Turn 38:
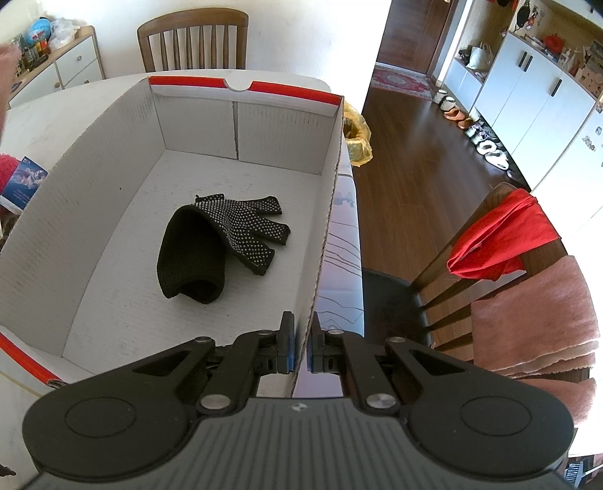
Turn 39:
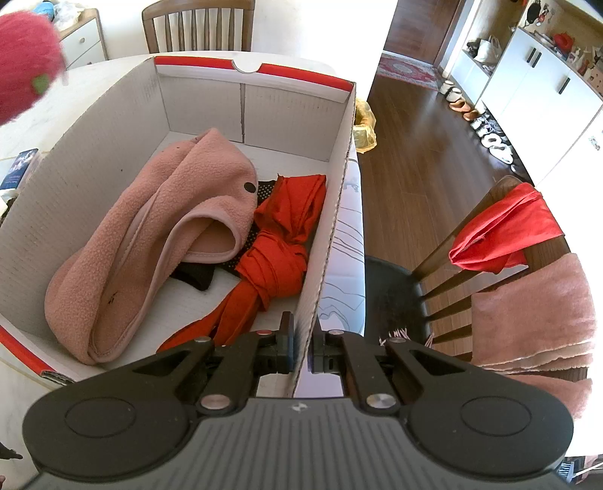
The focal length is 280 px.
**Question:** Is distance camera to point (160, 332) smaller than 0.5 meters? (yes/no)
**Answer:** Yes.

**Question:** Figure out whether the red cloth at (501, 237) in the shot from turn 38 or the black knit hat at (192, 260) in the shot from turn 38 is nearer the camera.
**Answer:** The black knit hat.

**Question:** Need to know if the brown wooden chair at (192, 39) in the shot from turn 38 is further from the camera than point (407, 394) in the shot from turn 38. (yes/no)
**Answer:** Yes.

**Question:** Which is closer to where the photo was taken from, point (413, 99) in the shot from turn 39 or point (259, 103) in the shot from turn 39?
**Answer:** Point (259, 103) in the shot from turn 39.

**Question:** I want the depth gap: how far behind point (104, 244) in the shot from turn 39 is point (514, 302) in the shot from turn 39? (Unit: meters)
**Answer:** 0.338 meters.

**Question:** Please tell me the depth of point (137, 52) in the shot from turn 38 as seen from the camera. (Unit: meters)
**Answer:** 0.805 meters.

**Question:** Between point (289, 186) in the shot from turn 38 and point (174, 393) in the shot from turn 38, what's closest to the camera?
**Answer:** Point (174, 393) in the shot from turn 38.

